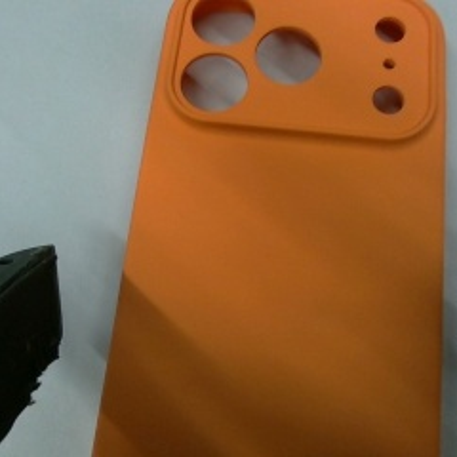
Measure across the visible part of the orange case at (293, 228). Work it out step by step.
Real span ≈ 7.4 cm
Edges: (132, 226), (442, 231)
Span in pixels = sqrt((442 - 132)^2 + (231 - 226)^2) = 310 px
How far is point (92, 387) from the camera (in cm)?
10.6
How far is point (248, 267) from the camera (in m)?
0.086
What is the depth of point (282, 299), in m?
0.083
